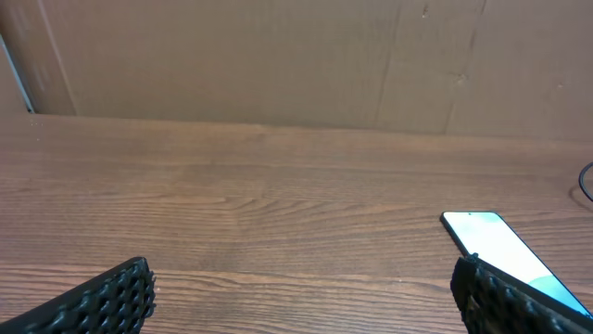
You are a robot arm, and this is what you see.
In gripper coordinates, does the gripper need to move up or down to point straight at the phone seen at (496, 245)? It's down.
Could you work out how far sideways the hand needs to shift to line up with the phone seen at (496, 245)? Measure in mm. It's 223 millimetres right.
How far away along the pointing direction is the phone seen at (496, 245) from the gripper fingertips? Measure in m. Roughly 0.192 metres.
